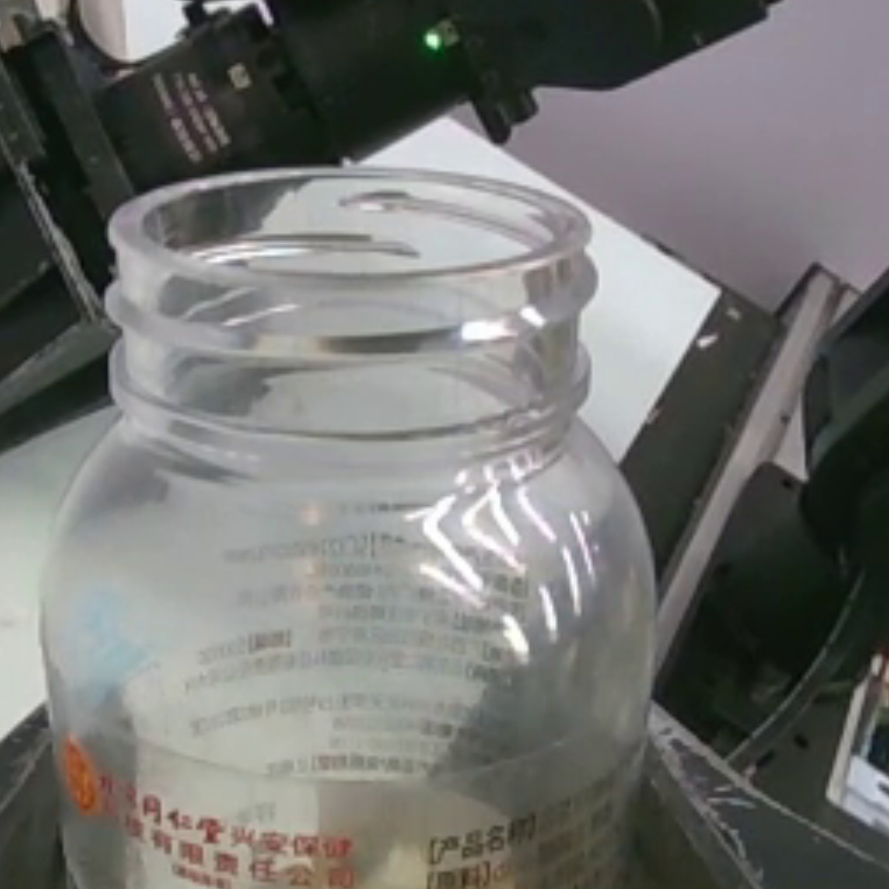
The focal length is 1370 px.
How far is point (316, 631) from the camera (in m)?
0.10
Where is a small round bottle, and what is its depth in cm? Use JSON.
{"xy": [348, 603], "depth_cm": 9.5}
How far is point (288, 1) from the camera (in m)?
0.39
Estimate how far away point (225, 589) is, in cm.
9.6
